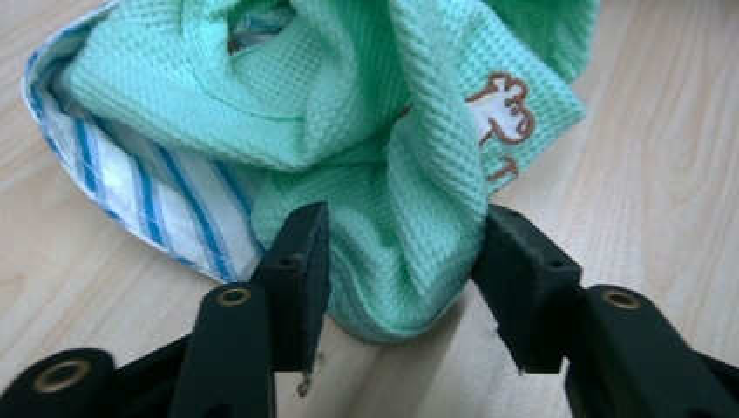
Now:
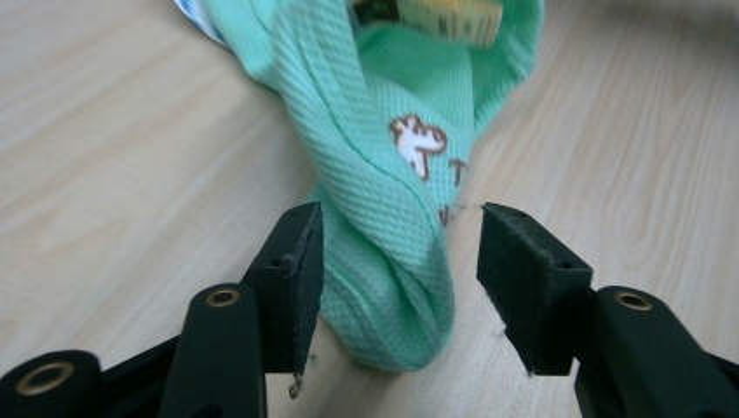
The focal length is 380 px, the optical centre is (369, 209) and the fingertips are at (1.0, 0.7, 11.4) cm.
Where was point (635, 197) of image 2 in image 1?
[681, 126]
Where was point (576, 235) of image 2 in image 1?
[615, 167]
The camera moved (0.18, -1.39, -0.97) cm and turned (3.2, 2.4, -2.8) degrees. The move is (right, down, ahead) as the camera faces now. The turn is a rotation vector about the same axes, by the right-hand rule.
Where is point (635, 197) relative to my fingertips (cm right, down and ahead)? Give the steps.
Match in image 1: (681, 126)
Lens distortion: small
Corrected for the turn = (681, 126) rotated by (-3.2, -2.4, 2.8) degrees = (656, 165)
Shift in y = 165 − 197 = -32 px
Pixels from centre = 165 − 209 = -44 px
Depth = (focal length × move down − pixels from centre × move ahead) ÷ shift = (380 × (-1.39) − (-44) × (-0.97)) ÷ (-32) = (-528.2 − 42.68) ÷ (-32) = -570.88 ÷ (-32) = 17.8 cm
Right of the camera = (x − centre x) × depth ÷ focal length = (635 − 369) × 17.8 ÷ 380 = 12.5 cm
Down from the camera = (y − centre y) × depth ÷ focal length = (197 − 209) × 17.8 ÷ 380 = -0.6 cm
Offset = (right, down, depth) − fingertips = (12.5, -0.6, 17.8) − (1.0, 0.7, 11.4) = (11.5, -1.3, 6.4) cm
If I closed now, would that point be between the fingertips? no
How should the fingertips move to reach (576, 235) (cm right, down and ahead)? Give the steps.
Match in image 1: (615, 167)
Lens distortion: small
Corrected for the turn = (615, 167) rotated by (-3.2, -2.4, 2.8) degrees = (593, 200)
Shift in y = 200 − 235 = -35 px
Pixels from centre = 200 − 209 = -9 px
Depth = (focal length × move down − pixels from centre × move ahead) ÷ shift = (380 × (-1.39) − (-9) × (-0.97)) ÷ (-35) = (-528.2 − 8.73) ÷ (-35) = -536.93 ÷ (-35) = 15.3 cm
Right of the camera = (x − centre x) × depth ÷ focal length = (576 − 369) × 15.3 ÷ 380 = 8.3 cm
Down from the camera = (y − centre y) × depth ÷ focal length = (235 − 209) × 15.3 ÷ 380 = 1.0 cm
Offset = (right, down, depth) − fingertips = (8.3, 1.0, 15.3) − (1.0, 0.7, 11.4) = (7.3, 0.3, 3.9) cm
If I closed now, would that point be between the fingertips? no
